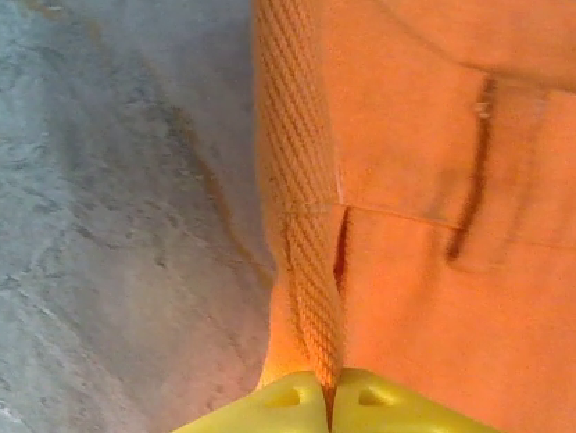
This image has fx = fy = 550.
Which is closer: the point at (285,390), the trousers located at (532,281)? Looks like the point at (285,390).
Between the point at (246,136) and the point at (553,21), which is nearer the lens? The point at (246,136) is closest.
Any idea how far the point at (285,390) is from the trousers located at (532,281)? Looks like 10.8cm.
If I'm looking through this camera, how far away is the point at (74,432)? 13.1cm or so.
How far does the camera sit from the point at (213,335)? That's 13.8cm.
